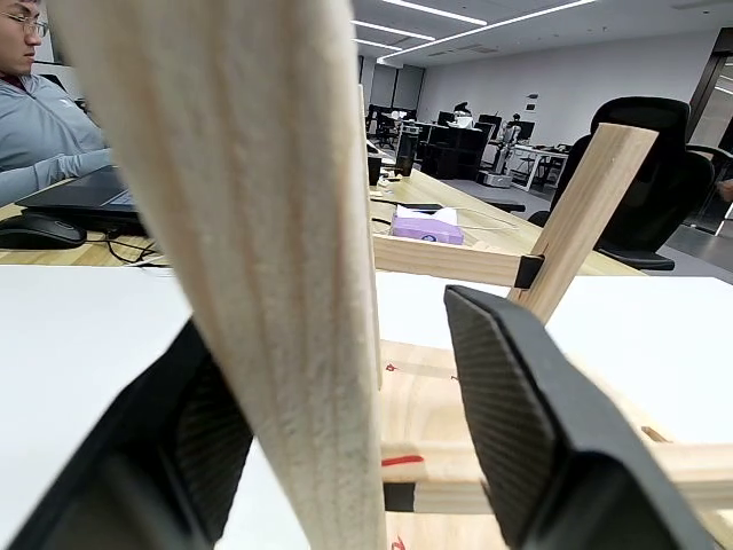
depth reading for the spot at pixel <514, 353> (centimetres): 6.3
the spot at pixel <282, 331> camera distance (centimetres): 5.6
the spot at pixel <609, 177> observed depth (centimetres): 19.9
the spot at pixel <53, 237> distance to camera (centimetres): 46.2
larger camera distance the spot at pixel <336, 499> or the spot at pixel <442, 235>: spot at pixel <442, 235>
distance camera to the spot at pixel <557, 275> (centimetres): 23.4
